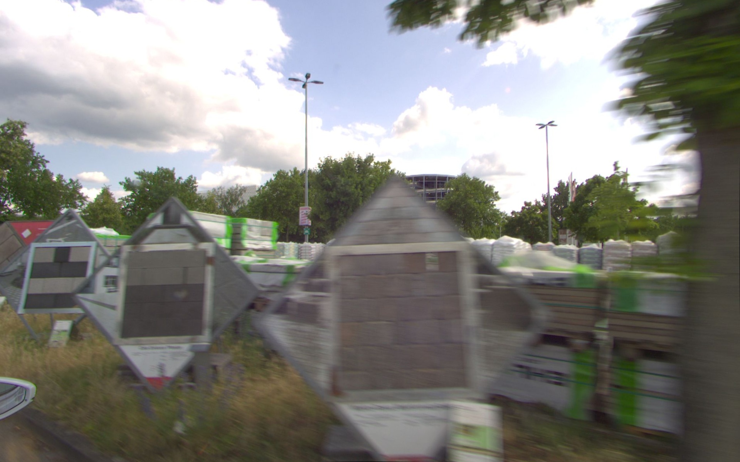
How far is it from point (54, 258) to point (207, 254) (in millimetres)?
2990

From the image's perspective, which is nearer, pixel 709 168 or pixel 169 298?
pixel 709 168

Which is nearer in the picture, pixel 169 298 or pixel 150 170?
pixel 169 298

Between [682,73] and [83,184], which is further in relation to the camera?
[83,184]

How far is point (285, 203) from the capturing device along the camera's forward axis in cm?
4872

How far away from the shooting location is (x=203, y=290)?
141 inches

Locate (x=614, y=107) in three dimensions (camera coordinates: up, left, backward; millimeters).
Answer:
(606, -1175, -1819)

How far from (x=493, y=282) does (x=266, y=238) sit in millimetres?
5363

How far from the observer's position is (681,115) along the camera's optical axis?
5.50 feet

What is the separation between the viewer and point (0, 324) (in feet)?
17.6

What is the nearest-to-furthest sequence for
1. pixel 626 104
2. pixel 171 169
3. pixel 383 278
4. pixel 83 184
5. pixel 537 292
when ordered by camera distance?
pixel 626 104, pixel 383 278, pixel 537 292, pixel 171 169, pixel 83 184

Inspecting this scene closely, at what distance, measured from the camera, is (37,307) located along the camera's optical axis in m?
4.88

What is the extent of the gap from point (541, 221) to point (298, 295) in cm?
4788

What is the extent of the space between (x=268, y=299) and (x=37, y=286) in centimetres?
313

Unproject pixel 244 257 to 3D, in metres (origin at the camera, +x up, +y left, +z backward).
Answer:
(-0.28, 1.84, -5.52)

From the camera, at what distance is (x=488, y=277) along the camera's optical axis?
2.34 m

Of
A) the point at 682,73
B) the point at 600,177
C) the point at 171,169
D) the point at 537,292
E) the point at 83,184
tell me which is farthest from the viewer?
the point at 83,184

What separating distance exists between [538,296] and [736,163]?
1.81 m

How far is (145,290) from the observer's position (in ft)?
11.8

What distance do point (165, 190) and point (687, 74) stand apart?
49.1 metres

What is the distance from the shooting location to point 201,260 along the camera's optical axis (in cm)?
365

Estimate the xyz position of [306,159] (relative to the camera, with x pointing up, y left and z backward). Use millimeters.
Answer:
(5147, 4382, -25917)

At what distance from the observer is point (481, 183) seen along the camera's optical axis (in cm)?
5998
